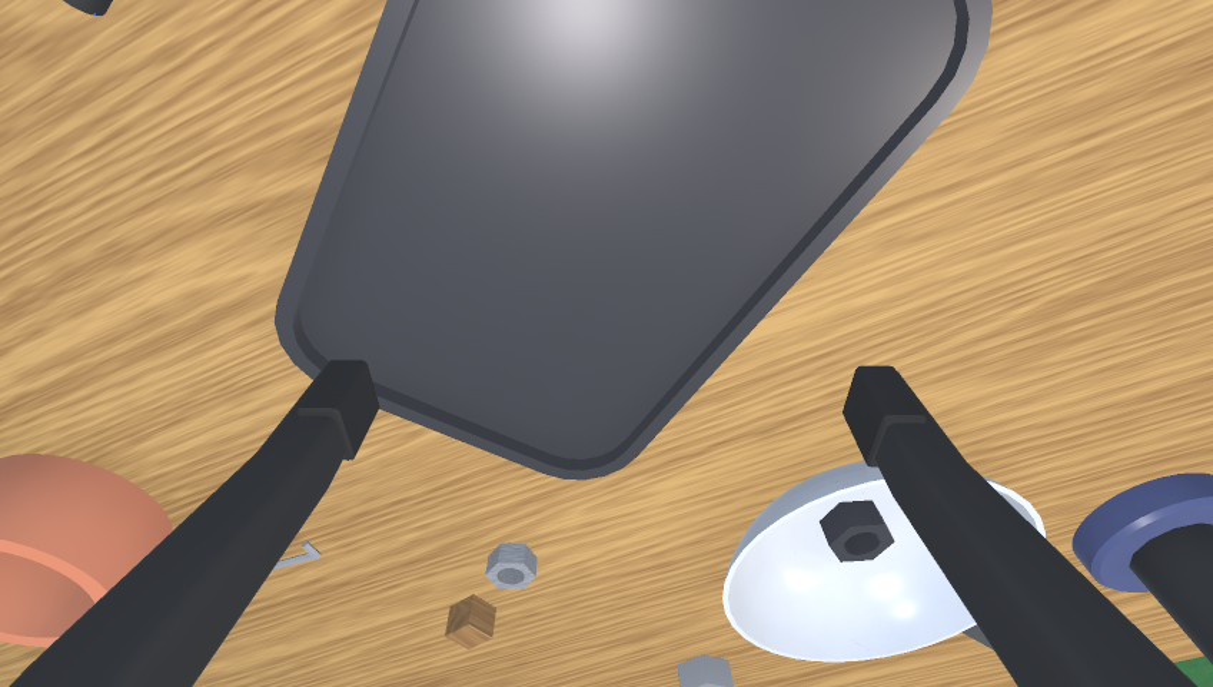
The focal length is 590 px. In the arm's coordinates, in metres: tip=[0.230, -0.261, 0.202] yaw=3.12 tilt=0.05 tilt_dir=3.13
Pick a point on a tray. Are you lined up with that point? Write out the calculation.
Tray: pixel (600, 201)
Going straight down, the gripper lands at: (597, 185)
Error right in the picture ≈ 0.000 m
Error up in the picture ≈ -0.006 m
Picture right, in the arm's axes = (cos(yaw), sin(yaw)) = (cos(3.12), sin(3.12)) = (-1.000, 0.022)
Picture up, in the arm's axes = (-sin(yaw), cos(yaw)) = (-0.022, -1.000)
Move = error right · picture right + error up · picture up = 0.000 · (-1.000, 0.022) + (-0.006) · (-0.022, -1.000) = (0.000, 0.006) m
New position = tip + move = (0.230, -0.261) + (0.000, 0.006) = (0.230, -0.255) m
Distance to move = √(0.000² + 0.006²) = 0.006 m
Lined up (within 0.02 m)? 0.006 < 0.02, so yes
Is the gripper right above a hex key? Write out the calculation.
Hex key: pixel (302, 557)
Going straight down, the gripper lands at: (597, 185)
Error right in the picture ≈ -0.177 m
Error up in the picture ≈ -0.223 m
Picture right, in the arm's axes = (cos(yaw), sin(yaw)) = (cos(3.12), sin(3.12)) = (-1.000, 0.022)
Picture up, in the arm's axes = (-sin(yaw), cos(yaw)) = (-0.022, -1.000)
Move = error right · picture right + error up · picture up = -0.177 · (-1.000, 0.022) + (-0.223) · (-0.022, -1.000) = (0.182, 0.219) m
New position = tip + move = (0.230, -0.261) + (0.182, 0.219) = (0.412, -0.042) m
Distance to move = √(0.182² + 0.219²) = 0.285 m
Lined up (within 0.02 m)? 0.285 ≥ 0.02, so no
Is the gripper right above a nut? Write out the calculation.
Nut: pixel (511, 558)
Going straight down, the gripper lands at: (597, 185)
Error right in the picture ≈ -0.053 m
Error up in the picture ≈ -0.219 m
Picture right, in the arm's axes = (cos(yaw), sin(yaw)) = (cos(3.12), sin(3.12)) = (-1.000, 0.022)
Picture up, in the arm's axes = (-sin(yaw), cos(yaw)) = (-0.022, -1.000)
Move = error right · picture right + error up · picture up = -0.053 · (-1.000, 0.022) + (-0.219) · (-0.022, -1.000) = (0.058, 0.218) m
New position = tip + move = (0.230, -0.261) + (0.058, 0.218) = (0.288, -0.043) m
Distance to move = √(0.058² + 0.218²) = 0.226 m
Lined up (within 0.02 m)? 0.226 ≥ 0.02, so no
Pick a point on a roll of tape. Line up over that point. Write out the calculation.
Roll of tape: pixel (69, 537)
Going straight down, the gripper lands at: (597, 185)
Error right in the picture ≈ -0.252 m
Error up in the picture ≈ -0.154 m
Picture right, in the arm's axes = (cos(yaw), sin(yaw)) = (cos(3.12), sin(3.12)) = (-1.000, 0.022)
Picture up, in the arm's axes = (-sin(yaw), cos(yaw)) = (-0.022, -1.000)
Move = error right · picture right + error up · picture up = -0.252 · (-1.000, 0.022) + (-0.154) · (-0.022, -1.000) = (0.255, 0.148) m
New position = tip + move = (0.230, -0.261) + (0.255, 0.148) = (0.485, -0.113) m
Distance to move = √(0.255² + 0.148²) = 0.295 m
Lined up before the move (within 0.02 m)? 0.295 ≥ 0.02, so no
